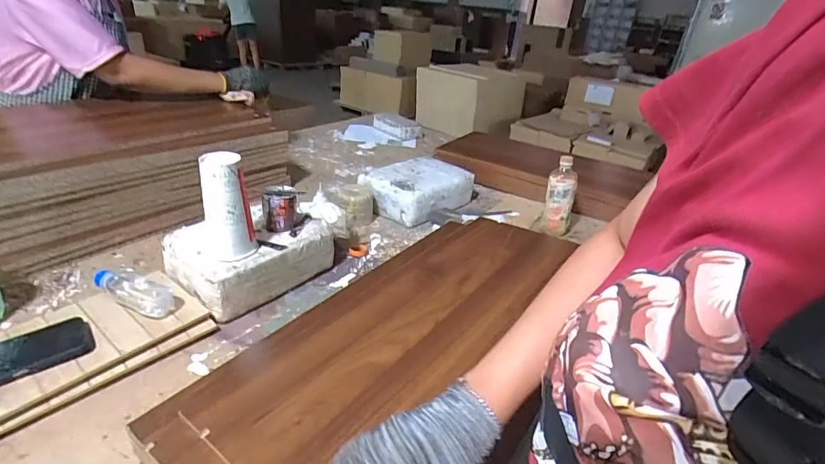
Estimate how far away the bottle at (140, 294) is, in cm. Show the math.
Edges: (96, 272), (175, 310)
Real size ≈ 14.4 cm
Size in the image = √((175 - 96)² + (310 - 272)²) = 88 px
Focal length ≈ 410 px
Depth = focal length × real size / size in the image = 410 × 14.4 / 88 = 67.1 cm
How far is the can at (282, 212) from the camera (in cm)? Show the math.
Edges: (279, 185), (279, 232)
Real size ≈ 9.3 cm
Size in the image = 232 - 185 = 47 px
Depth = focal length × real size / size in the image = 410 × 9.3 / 47 = 81.1 cm
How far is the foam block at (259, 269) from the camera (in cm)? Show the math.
Edges: (163, 265), (333, 264)
Real size ≈ 33.5 cm
Size in the image = √((333 - 163)² + (265 - 264)²) = 170 px
Depth = focal length × real size / size in the image = 410 × 33.5 / 170 = 80.8 cm
